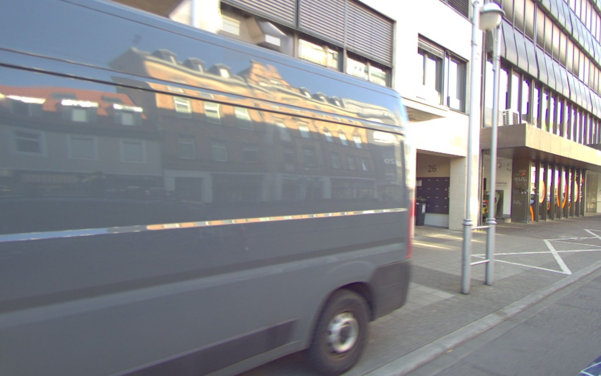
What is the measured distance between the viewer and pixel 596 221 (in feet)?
59.1

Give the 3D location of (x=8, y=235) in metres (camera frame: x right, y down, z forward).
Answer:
(-1.18, 0.19, 1.46)

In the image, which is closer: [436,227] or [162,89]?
[162,89]

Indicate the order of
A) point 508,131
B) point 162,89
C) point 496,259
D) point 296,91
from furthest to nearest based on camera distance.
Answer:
point 508,131 → point 496,259 → point 296,91 → point 162,89

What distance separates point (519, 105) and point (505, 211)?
4883 millimetres

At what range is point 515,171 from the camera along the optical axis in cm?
1723

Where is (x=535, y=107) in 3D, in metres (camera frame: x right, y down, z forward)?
(10.97, -3.61, 16.73)

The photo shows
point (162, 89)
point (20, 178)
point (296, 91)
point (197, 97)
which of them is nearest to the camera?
point (20, 178)

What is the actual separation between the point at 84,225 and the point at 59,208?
0.12 metres

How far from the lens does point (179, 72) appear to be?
6.45 feet

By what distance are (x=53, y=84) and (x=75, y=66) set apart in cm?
12

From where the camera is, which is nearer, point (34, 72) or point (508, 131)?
point (34, 72)

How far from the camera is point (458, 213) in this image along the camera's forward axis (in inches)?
508

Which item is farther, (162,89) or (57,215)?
(162,89)

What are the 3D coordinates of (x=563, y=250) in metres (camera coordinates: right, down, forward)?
(6.80, 1.54, 9.20)

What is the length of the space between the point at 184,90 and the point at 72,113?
1.83 feet

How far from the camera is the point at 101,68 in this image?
5.69ft

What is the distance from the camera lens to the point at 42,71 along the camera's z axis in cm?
158

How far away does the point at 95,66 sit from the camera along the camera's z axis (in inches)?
67.3

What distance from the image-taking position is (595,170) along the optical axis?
26.8m

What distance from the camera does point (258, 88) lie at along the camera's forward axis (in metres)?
2.28

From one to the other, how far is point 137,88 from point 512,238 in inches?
467

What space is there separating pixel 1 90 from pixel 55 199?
46cm
